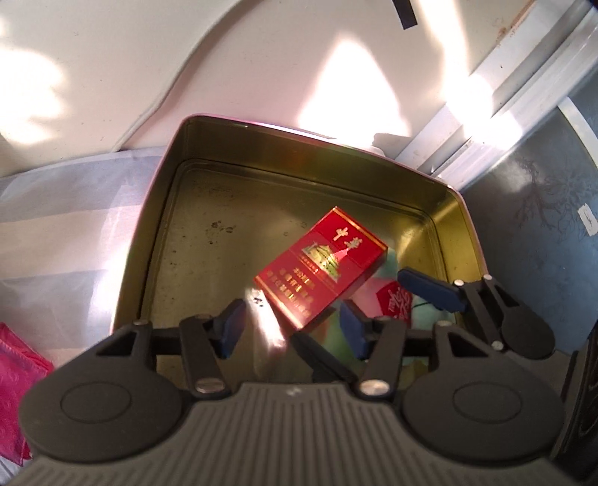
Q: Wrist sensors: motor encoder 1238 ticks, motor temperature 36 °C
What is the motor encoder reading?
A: 1238 ticks
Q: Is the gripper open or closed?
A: Open
Q: Guess how far the gold tin seen at (231, 134) is from the lens. Give it in centimetres.
A: About 22.6 cm.
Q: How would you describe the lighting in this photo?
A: The lighting is uneven, with bright, overexposed patches of light on the pale surface at the top.
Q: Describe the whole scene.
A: A dark gripper reaches over a gold-coloured metal tin holding a red box with gold markings and some other packaging. The tin sits beside a striped cloth and a pale surface lit by bright patches, with a bit of pink fabric at the left edge.
